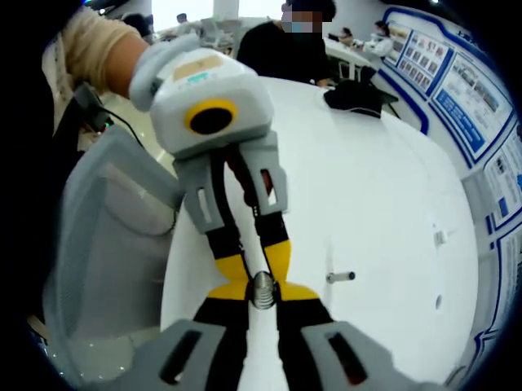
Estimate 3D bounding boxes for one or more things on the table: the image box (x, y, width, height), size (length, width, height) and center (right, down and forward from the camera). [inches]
1. small metal cylinder: [326, 271, 30, 13]; [0.6, 0.4, 2.3]; [4.1, 4.3, 7.6] in

